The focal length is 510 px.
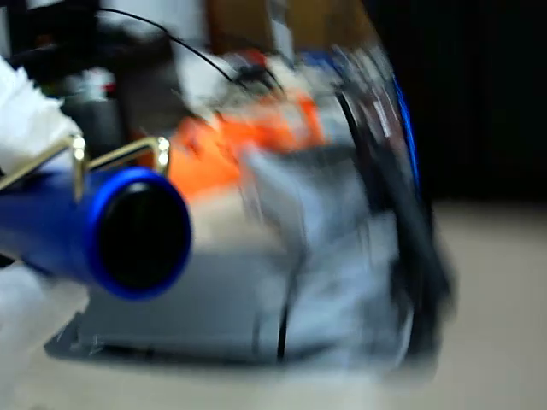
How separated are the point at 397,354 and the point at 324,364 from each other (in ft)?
0.106

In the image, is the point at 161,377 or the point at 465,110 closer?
the point at 161,377

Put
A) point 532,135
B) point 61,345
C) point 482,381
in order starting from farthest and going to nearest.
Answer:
point 532,135, point 61,345, point 482,381

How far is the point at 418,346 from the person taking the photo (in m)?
0.216

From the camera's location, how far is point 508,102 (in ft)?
0.941

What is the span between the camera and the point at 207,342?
0.236 meters

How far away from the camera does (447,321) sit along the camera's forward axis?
0.228 meters

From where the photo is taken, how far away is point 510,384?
0.610 ft

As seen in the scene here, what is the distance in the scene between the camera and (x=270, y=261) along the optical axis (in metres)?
0.285

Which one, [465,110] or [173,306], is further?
[465,110]

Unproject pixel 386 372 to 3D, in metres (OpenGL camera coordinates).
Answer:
(0.038, -0.067, -0.205)

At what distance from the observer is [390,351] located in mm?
215

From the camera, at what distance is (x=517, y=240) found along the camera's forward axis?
0.909ft

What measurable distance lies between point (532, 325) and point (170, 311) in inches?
7.29

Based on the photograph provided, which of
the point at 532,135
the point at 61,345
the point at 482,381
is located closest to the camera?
the point at 482,381

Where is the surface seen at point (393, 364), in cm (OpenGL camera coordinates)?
(4.2, -6.4, -20.9)

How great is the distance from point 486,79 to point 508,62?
21 millimetres

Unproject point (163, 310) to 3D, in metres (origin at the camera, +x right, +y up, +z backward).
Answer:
(-0.071, -0.050, -0.258)

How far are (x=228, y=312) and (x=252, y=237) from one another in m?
0.069

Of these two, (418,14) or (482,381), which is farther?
(418,14)

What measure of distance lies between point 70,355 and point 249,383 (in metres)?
0.103

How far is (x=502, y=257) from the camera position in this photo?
0.265 meters
